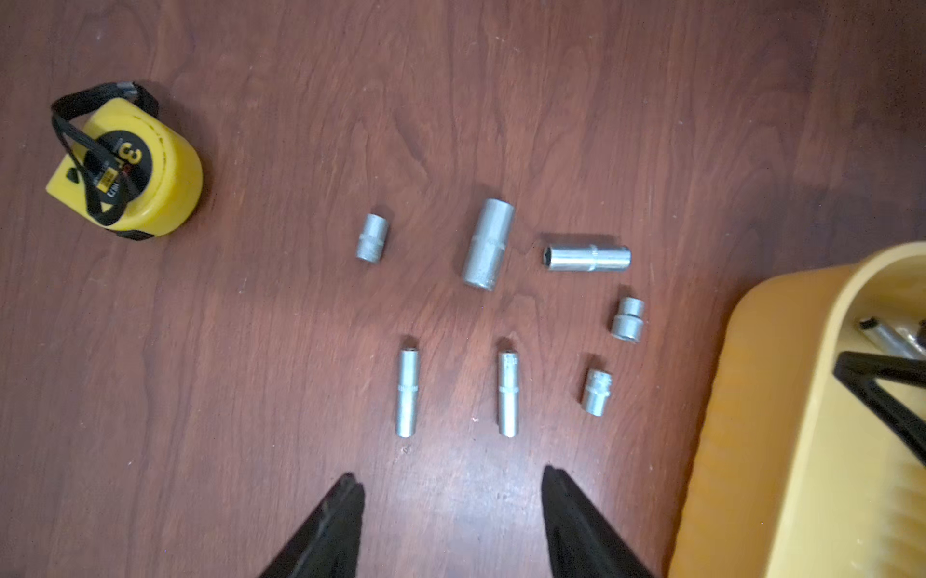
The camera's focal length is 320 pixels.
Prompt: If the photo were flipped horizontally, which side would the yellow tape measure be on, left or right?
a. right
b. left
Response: a

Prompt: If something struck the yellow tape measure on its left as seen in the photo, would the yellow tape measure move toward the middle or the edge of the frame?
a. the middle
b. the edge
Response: a

